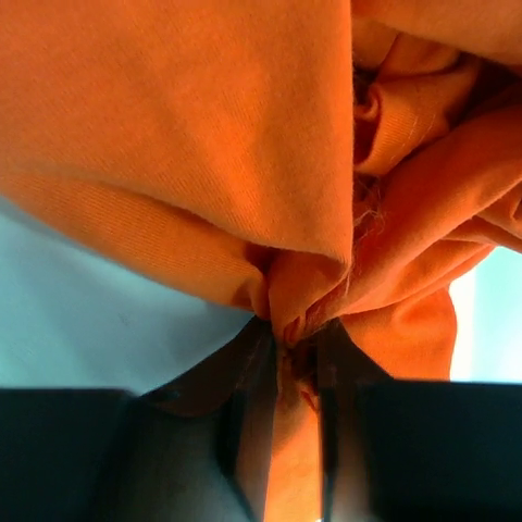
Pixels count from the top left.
Query: Gripper needs to go left or right to reach the orange cloth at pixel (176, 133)?
Result: left
Query: distance from camera to the orange cloth? Use mm. Just the number.
Result: 78
